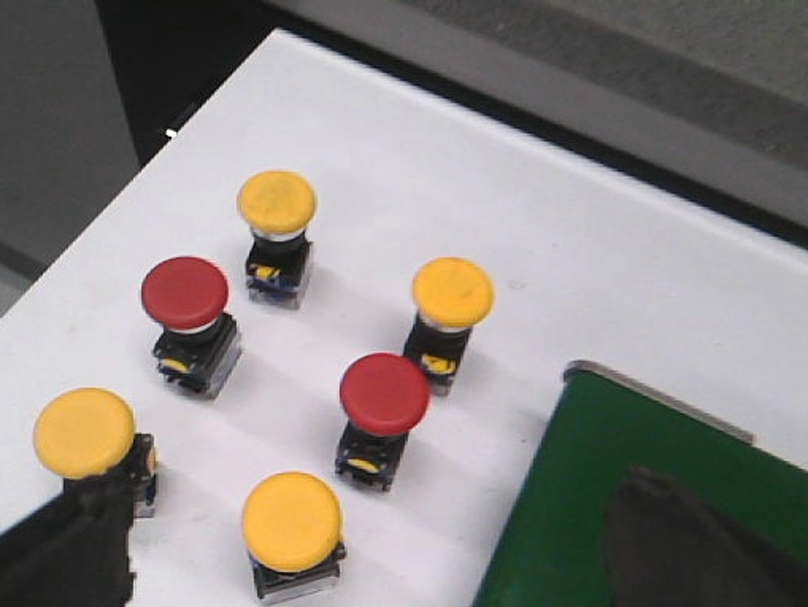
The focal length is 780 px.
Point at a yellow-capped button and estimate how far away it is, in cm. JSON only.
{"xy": [454, 293], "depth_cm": 35.3}
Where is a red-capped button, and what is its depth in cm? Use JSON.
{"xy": [383, 390], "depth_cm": 32.5}
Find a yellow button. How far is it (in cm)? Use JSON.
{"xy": [291, 525], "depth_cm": 29.4}
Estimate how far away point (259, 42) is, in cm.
57.0
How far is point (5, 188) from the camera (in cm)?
102.2
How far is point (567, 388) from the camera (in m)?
0.344
